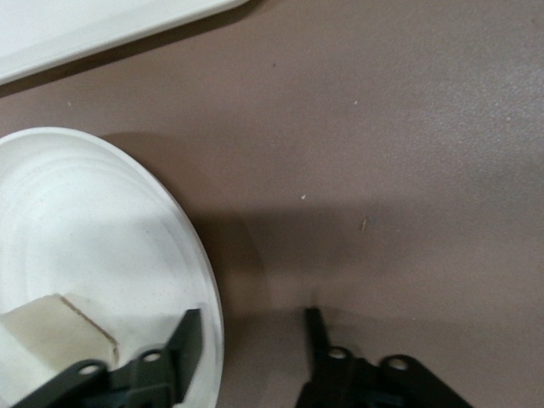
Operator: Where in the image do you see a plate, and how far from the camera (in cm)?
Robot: (x=86, y=221), 18.7cm
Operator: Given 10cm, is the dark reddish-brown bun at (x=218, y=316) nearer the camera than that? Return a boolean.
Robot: I'd need a view that shows the dark reddish-brown bun, and this one doesn't.
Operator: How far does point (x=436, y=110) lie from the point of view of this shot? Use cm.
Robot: The camera sees point (x=436, y=110) at a depth of 13.1cm.
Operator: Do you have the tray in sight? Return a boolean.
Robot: true
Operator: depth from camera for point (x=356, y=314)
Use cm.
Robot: The camera depth at point (x=356, y=314) is 14.9cm.
